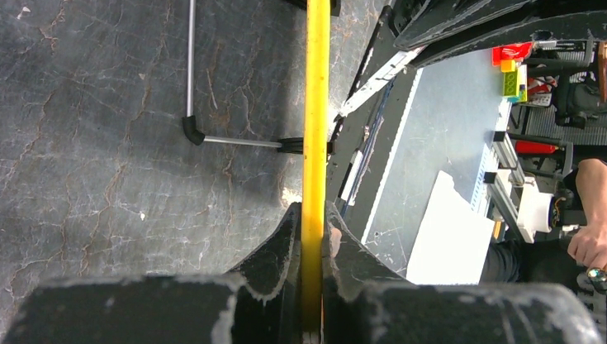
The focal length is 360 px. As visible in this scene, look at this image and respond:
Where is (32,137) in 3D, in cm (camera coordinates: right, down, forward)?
(-16.9, -2.1, 22.7)

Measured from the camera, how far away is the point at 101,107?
0.827 feet

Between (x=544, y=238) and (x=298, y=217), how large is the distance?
1139 mm

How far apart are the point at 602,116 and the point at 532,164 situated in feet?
2.593

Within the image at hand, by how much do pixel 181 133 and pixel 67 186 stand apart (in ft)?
0.290

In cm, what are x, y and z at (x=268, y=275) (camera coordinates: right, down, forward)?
(-0.7, 2.2, 7.8)

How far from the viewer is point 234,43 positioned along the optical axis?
324 mm

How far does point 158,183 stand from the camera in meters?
0.285

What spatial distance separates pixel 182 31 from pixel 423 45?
0.189 metres

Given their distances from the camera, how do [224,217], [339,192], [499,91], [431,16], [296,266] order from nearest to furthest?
[296,266], [431,16], [224,217], [339,192], [499,91]

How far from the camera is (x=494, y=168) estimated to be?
34.02 inches

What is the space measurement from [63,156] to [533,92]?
4.417 meters

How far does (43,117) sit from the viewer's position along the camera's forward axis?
0.230m

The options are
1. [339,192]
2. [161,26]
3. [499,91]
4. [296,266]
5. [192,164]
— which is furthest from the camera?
[499,91]

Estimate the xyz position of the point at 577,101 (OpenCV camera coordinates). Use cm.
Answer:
(266.3, -68.6, 333.5)

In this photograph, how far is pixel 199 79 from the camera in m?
0.303

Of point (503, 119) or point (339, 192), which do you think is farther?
point (503, 119)

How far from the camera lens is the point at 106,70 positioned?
0.252 m

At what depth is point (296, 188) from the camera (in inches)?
15.45

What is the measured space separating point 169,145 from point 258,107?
95mm

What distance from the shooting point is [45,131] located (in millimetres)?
231

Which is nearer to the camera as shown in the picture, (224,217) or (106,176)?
(106,176)

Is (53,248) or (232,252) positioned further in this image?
(232,252)
